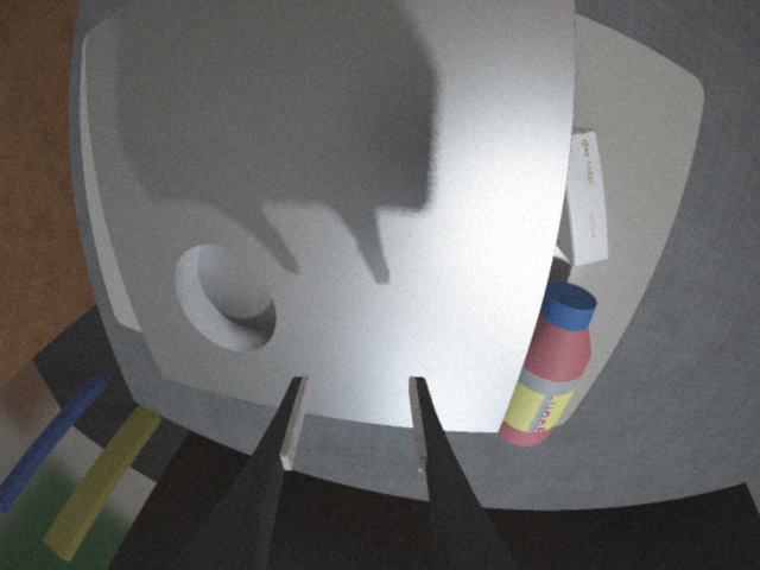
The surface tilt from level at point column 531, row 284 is 0°.
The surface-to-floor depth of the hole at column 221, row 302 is 0.019 meters.
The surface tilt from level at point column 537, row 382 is 29°.
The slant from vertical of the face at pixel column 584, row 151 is 90°.
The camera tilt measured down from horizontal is 60°.
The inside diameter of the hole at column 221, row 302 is 0.055 meters.
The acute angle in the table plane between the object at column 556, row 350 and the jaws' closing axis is 88°.
